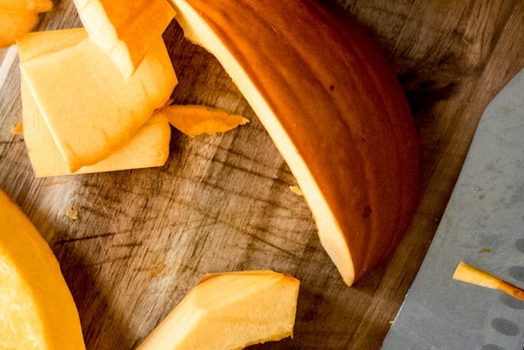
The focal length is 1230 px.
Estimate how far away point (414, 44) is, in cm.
48.3
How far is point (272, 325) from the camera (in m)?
0.452
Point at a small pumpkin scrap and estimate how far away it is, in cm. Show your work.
Position in the image: (88, 94)
Endpoints: (21, 82), (160, 108)
Size in the image = √((160 - 21)² + (108 - 82)²) = 141 px
Physical size ≈ 5.4 cm
Distance from the camera = focal length × physical size / size in the image = 1230 × 5.4 / 141 = 47.1 cm
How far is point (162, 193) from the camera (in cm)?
49.0
